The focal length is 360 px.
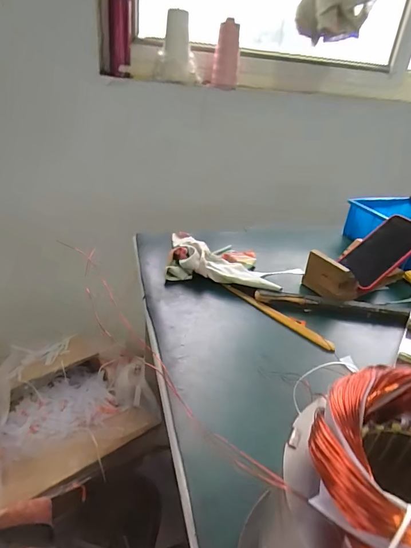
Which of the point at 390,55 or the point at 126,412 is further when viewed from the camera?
the point at 390,55

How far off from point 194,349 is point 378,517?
1.102 ft

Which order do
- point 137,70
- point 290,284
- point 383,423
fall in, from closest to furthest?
point 383,423 < point 290,284 < point 137,70

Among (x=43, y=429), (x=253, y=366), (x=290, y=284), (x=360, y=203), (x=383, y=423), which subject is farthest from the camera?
(x=43, y=429)

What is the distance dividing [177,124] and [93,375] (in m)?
0.892

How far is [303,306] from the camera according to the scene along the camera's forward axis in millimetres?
579

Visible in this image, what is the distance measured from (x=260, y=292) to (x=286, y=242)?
0.947 feet

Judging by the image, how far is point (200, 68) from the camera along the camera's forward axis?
1.029 meters

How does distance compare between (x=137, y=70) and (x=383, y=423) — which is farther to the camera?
(x=137, y=70)

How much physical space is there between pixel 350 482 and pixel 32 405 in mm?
948

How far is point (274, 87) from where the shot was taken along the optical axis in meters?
1.072

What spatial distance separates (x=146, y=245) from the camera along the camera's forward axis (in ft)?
2.356

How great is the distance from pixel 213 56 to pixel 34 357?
0.967 m

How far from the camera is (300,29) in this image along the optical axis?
105.9cm

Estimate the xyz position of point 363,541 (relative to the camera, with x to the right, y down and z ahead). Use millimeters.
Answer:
(68, 114, 155)

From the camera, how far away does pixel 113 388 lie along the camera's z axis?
100.3 centimetres

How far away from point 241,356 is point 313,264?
0.239 metres

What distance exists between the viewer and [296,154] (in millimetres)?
1362

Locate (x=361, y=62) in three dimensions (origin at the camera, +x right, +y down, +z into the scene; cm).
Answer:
(49.5, -67.4, 115.1)

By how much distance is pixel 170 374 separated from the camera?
44.2 cm

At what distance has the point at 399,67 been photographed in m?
1.283

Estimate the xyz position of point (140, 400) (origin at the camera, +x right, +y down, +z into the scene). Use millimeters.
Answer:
(-161, 313, 899)

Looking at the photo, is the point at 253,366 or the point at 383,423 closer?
the point at 383,423
